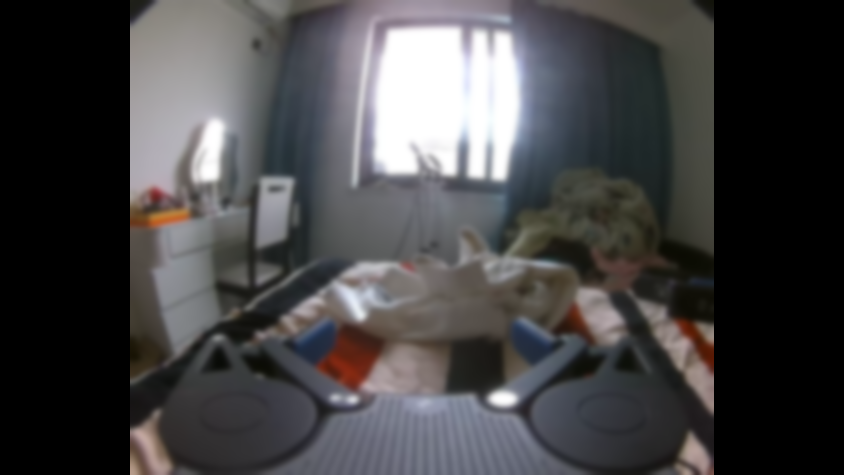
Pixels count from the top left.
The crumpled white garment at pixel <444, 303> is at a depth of 0.48 m.
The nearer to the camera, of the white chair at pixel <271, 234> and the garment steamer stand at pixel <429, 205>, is the white chair.
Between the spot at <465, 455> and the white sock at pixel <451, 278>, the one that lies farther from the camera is the white sock at pixel <451, 278>.
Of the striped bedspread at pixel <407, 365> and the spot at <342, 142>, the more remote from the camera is the spot at <342, 142>.
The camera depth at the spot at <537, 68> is 1.44 m.
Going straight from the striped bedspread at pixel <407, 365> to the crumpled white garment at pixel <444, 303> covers 0.14 m.
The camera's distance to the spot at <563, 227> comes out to 1.39 m.
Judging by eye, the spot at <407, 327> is 0.46 m from the camera.
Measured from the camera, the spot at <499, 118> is 1.74 m away.
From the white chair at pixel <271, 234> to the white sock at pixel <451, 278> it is 1.15 m.
